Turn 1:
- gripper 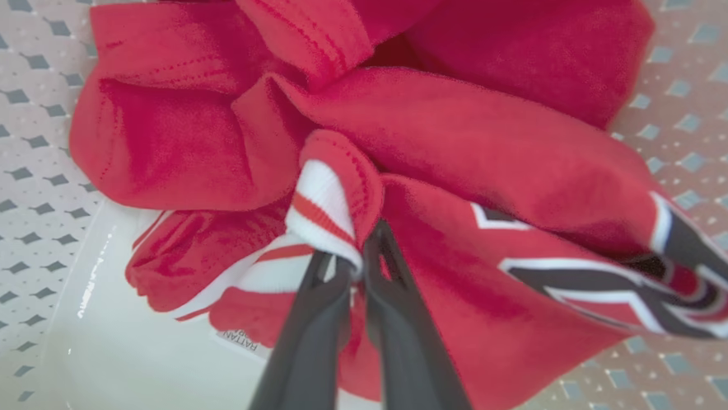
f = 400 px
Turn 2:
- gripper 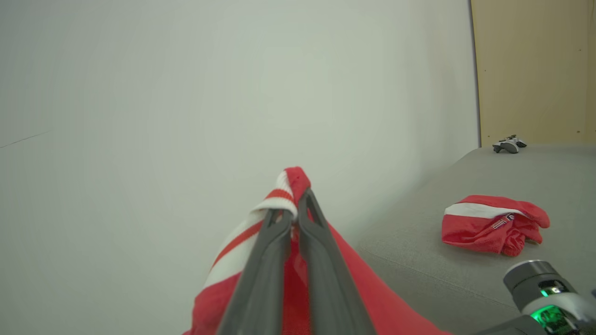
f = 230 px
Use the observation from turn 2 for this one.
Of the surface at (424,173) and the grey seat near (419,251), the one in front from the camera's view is the grey seat near (419,251).
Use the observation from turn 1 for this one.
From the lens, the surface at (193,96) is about 16 cm away.
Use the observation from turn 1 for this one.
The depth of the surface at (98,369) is 21 cm.
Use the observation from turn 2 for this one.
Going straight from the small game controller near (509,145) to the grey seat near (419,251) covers 93 cm.
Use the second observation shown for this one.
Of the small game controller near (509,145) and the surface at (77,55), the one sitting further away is the small game controller near (509,145).
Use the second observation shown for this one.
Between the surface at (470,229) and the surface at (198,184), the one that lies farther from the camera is the surface at (198,184).
